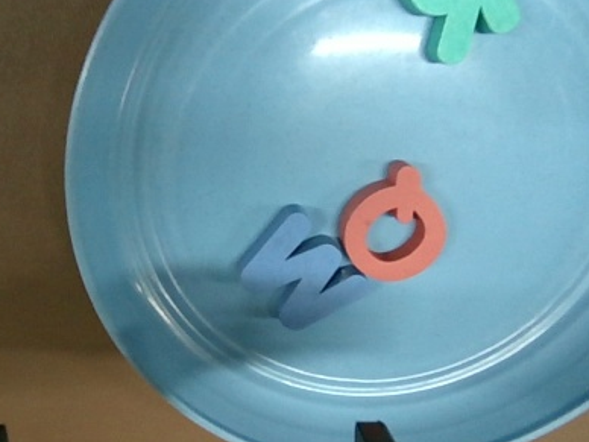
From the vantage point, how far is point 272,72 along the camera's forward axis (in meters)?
0.174

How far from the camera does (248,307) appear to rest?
0.649 ft

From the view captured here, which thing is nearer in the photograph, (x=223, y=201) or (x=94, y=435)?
(x=223, y=201)

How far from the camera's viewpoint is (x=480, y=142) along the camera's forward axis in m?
0.191

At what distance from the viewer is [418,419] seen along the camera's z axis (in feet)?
0.698

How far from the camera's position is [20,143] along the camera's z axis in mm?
174

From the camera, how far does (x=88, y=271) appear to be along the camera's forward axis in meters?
0.166

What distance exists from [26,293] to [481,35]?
0.167 m

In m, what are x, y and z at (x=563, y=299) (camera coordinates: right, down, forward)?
(0.090, 0.027, 0.210)

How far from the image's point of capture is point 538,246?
205 millimetres

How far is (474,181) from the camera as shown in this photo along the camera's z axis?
0.640 feet

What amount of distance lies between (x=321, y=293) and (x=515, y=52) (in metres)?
0.095

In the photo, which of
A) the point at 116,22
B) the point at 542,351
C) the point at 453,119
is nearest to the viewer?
the point at 116,22

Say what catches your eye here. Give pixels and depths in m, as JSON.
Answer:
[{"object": "round sky-blue plate", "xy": [190, 78], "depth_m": 0.169}]

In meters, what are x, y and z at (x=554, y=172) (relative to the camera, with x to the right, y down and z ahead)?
(0.082, -0.016, 0.197)

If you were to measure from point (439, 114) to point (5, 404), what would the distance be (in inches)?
7.17

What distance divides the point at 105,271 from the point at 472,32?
5.10 inches

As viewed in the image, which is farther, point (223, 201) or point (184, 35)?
point (223, 201)
